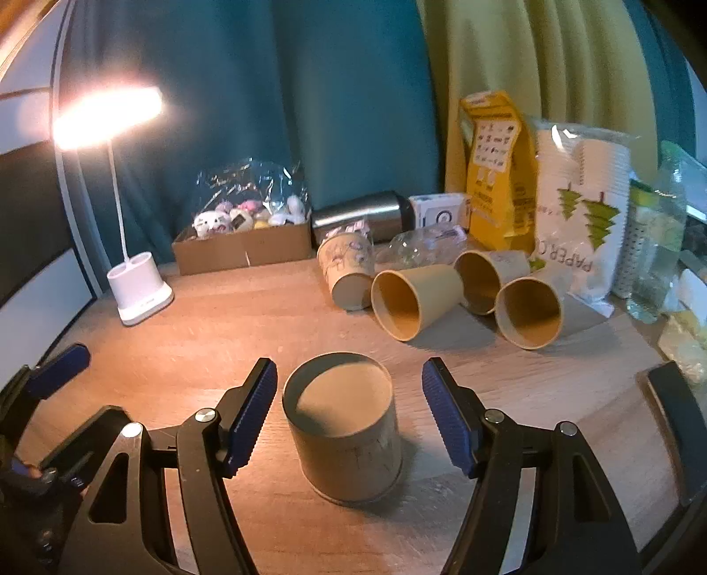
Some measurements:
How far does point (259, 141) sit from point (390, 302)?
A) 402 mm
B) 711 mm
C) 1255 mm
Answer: A
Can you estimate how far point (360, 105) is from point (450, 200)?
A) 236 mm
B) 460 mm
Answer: A
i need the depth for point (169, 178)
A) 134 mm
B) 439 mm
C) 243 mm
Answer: B
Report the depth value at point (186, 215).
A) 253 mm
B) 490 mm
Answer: B
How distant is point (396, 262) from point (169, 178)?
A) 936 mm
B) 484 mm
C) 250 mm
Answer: B
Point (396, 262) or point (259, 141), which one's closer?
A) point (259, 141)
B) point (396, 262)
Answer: B
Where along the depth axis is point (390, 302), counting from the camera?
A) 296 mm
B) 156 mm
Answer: A
